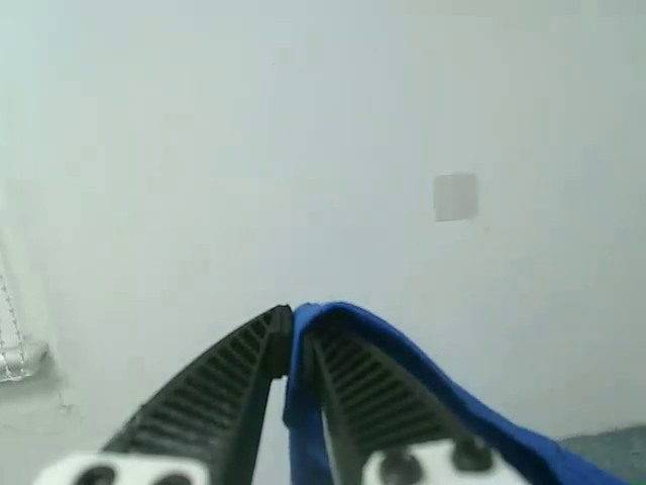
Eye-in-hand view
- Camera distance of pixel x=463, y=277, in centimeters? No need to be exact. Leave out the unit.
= 61
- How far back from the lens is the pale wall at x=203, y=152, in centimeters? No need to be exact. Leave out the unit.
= 56
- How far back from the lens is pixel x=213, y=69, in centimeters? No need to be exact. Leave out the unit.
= 54
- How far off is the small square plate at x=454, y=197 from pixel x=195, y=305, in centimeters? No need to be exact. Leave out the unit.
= 36
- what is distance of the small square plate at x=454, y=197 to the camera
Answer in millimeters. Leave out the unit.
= 590
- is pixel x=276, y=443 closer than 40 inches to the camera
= Yes
